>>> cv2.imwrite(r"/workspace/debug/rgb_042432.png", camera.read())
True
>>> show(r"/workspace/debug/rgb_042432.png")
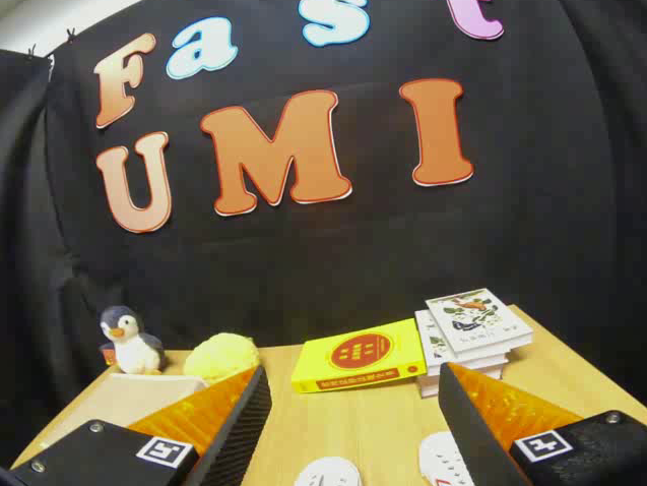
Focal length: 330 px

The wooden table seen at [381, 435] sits 45.0cm from the camera.
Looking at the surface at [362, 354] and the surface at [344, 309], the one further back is the surface at [344, 309].
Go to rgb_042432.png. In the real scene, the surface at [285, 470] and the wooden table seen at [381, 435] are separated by 16.8cm, point to point.
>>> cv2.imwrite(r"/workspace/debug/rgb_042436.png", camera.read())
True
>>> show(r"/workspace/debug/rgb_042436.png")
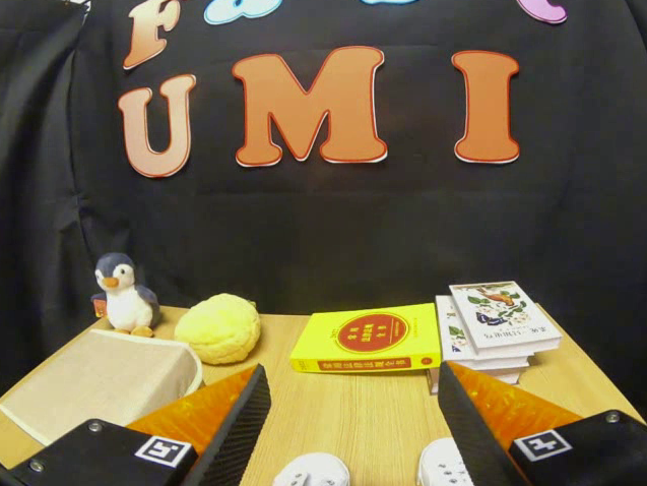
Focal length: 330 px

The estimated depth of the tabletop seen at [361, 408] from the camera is 46.3cm.
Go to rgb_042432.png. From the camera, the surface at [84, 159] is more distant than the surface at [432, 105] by 18.1cm.
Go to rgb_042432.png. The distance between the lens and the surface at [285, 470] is 39.7cm.
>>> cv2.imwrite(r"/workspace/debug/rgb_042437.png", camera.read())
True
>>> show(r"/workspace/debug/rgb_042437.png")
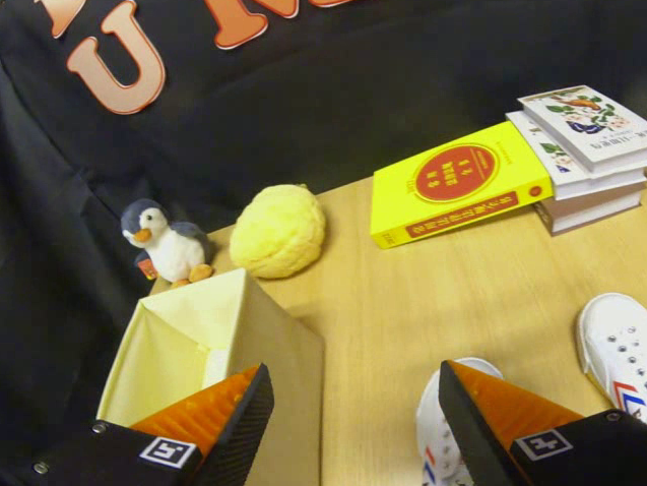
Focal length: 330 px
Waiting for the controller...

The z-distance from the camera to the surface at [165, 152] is 79.0cm.
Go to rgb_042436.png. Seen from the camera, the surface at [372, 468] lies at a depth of 34.0cm.
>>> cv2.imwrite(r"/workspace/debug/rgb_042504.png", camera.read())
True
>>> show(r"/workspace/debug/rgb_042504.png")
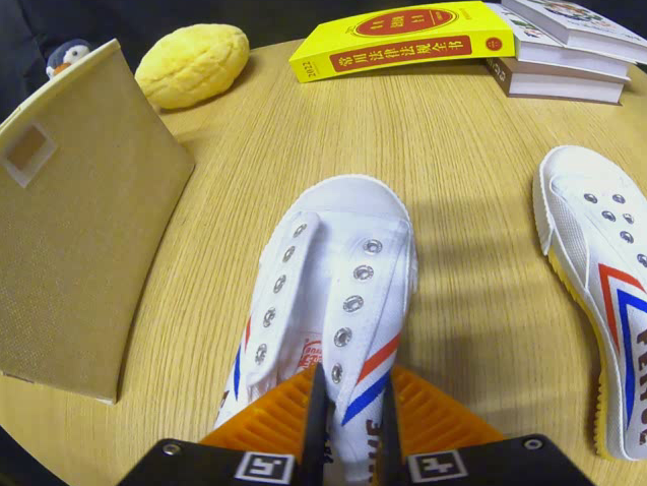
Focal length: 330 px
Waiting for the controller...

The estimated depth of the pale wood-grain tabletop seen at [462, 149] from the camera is 25.1cm.
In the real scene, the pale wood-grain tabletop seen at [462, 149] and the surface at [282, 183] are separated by 15.5cm, point to point.
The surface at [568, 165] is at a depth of 17.4cm.
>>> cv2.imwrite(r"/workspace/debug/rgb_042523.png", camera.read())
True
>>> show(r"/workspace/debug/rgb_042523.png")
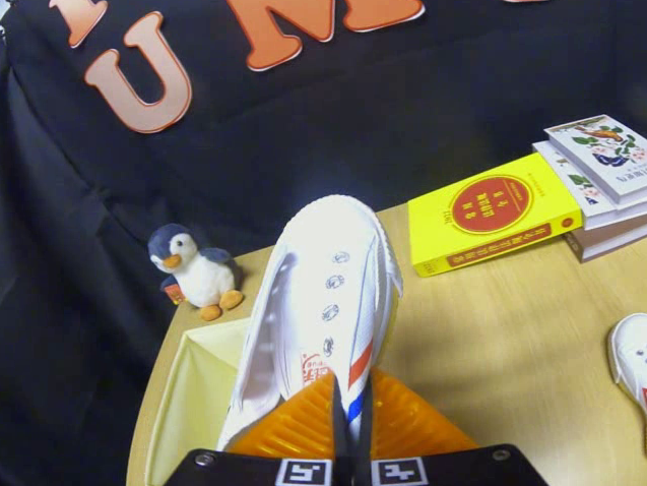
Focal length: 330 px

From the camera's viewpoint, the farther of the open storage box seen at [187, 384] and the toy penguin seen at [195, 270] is the toy penguin.
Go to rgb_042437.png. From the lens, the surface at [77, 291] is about 90.9cm away.
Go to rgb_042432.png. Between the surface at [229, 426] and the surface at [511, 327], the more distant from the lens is the surface at [511, 327].
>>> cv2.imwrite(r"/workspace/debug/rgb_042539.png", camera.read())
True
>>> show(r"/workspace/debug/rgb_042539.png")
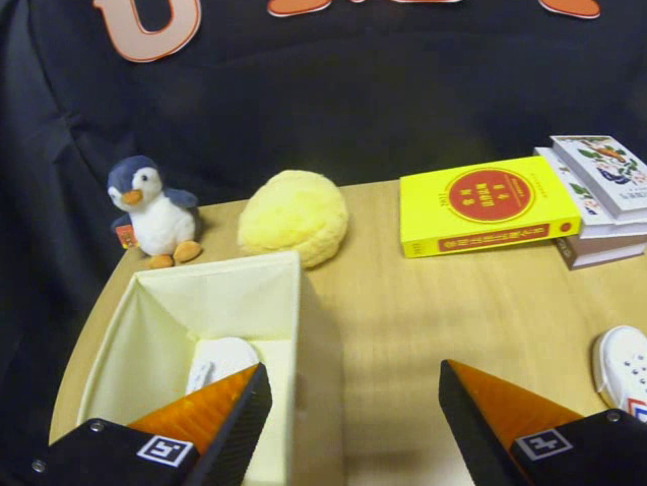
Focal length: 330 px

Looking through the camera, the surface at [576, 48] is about 40.1cm away.
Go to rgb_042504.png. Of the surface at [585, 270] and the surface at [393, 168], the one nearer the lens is the surface at [585, 270].
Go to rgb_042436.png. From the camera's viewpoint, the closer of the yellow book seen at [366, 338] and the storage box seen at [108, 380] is the storage box.
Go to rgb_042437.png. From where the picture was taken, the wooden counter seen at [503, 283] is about 35.6cm away.
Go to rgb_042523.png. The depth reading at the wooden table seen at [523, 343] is 33.8cm.
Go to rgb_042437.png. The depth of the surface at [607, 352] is 20.1cm.
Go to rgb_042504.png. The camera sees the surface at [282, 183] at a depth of 27.5cm.
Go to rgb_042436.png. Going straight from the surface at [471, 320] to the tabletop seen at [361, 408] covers 25.3cm.
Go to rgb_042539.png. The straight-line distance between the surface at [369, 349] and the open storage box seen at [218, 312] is 17.9cm.
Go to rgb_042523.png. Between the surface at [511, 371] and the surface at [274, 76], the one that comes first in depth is the surface at [511, 371].
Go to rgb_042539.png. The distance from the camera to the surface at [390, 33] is 48.1cm.
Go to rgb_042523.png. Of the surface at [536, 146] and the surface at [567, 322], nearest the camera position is the surface at [567, 322].
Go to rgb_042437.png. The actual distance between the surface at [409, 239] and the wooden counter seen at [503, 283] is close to 15.7cm.
